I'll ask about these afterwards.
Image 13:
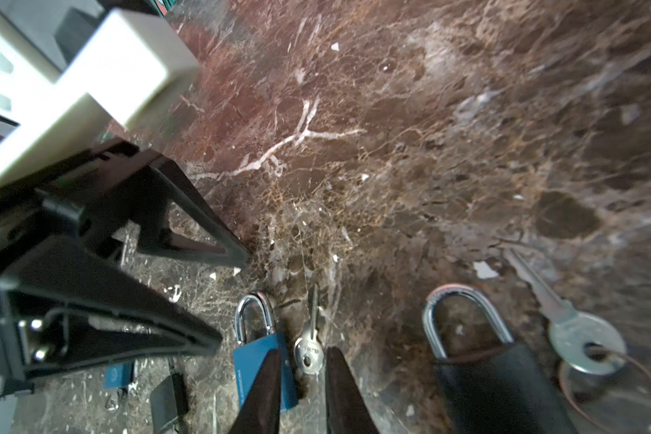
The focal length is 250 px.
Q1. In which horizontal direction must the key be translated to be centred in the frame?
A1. left

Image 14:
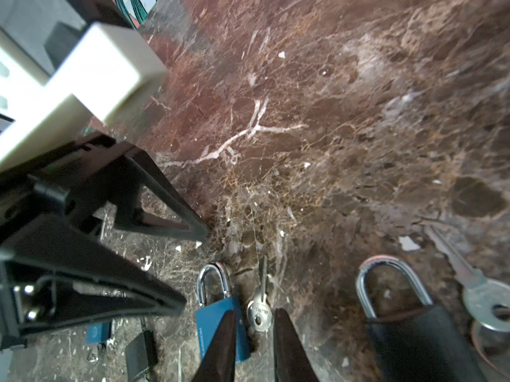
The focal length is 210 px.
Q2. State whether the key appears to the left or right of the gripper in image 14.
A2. right

